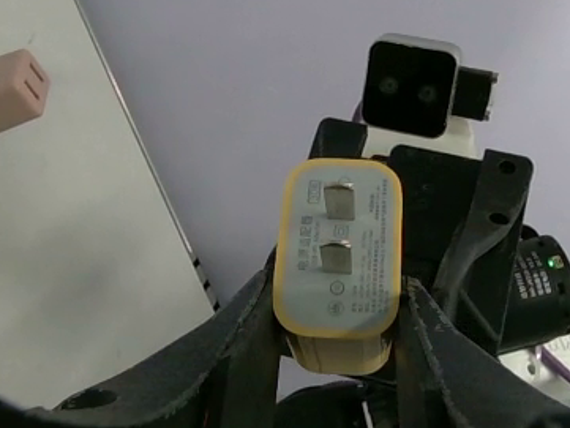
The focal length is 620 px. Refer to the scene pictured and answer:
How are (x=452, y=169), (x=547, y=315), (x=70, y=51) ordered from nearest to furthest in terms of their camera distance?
(x=452, y=169) → (x=547, y=315) → (x=70, y=51)

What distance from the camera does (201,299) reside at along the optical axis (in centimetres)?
68.9

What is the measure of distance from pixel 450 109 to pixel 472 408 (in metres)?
0.23

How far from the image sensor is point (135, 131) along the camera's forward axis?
2.299 feet

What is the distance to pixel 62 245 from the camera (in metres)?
0.47

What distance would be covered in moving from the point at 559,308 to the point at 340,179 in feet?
0.69

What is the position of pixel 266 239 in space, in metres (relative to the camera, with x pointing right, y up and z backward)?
(-0.022, -0.031, -0.775)

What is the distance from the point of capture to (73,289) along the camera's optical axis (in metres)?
0.47

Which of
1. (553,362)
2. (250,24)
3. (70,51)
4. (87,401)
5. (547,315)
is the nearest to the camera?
(87,401)

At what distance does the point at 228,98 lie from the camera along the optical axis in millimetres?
735

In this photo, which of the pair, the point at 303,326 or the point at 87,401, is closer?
the point at 87,401

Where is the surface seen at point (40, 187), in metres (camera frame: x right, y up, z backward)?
(-0.176, 0.020, -0.475)

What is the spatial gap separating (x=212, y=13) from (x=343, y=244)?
25.01 inches

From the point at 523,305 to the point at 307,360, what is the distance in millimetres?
194

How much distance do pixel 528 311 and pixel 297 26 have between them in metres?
0.49

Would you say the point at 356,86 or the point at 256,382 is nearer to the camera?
the point at 256,382

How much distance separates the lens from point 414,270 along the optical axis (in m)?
0.24

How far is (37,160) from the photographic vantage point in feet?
1.58

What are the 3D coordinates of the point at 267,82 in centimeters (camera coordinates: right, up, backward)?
(-1.9, 15.2, -72.4)

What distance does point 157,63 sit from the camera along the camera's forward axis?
0.73 metres

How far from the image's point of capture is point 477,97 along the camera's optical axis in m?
0.28

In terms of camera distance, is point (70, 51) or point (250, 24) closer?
point (70, 51)

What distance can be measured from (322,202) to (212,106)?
619 millimetres
